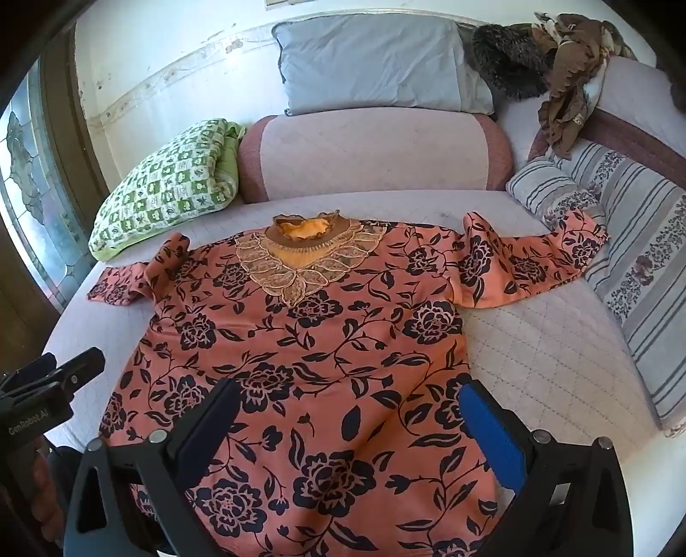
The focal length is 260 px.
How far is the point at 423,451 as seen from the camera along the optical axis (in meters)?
0.200

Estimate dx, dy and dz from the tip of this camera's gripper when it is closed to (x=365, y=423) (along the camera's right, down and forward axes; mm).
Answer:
(16, 74, 87)

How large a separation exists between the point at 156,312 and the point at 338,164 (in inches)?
22.14

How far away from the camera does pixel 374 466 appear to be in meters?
0.197

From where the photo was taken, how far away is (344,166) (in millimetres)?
642

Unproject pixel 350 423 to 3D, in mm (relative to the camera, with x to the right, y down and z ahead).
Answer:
(3, 111, 217)

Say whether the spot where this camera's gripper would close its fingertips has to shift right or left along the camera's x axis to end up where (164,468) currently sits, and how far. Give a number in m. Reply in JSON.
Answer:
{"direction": "left", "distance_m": 0.052}

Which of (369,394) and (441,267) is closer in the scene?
(369,394)

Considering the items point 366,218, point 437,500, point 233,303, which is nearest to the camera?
point 437,500

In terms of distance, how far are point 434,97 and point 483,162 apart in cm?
25.1

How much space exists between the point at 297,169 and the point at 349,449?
2.233 feet

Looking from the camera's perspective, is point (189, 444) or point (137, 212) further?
point (137, 212)

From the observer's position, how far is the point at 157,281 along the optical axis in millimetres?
387

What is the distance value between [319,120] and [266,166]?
0.664 feet

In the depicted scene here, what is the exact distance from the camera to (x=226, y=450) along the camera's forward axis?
0.694 ft

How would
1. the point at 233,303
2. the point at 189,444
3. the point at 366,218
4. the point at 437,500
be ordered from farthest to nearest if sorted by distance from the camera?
the point at 366,218
the point at 233,303
the point at 437,500
the point at 189,444

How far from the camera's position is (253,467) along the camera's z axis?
0.199 metres

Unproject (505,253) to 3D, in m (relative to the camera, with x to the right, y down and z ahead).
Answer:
(0.267, -0.077, 0.380)

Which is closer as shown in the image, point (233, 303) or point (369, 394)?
point (369, 394)

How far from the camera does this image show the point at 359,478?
0.191 meters

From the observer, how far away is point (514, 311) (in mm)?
310

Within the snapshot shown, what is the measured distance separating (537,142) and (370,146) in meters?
0.513

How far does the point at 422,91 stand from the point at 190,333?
845 millimetres

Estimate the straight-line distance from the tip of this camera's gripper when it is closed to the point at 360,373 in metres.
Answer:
0.140

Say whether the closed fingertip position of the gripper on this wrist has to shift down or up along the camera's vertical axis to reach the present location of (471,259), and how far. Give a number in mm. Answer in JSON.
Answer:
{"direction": "up", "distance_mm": 98}

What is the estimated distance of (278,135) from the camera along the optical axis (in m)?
0.628

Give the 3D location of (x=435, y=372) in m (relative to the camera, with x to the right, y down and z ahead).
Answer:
(0.094, 0.076, 0.259)
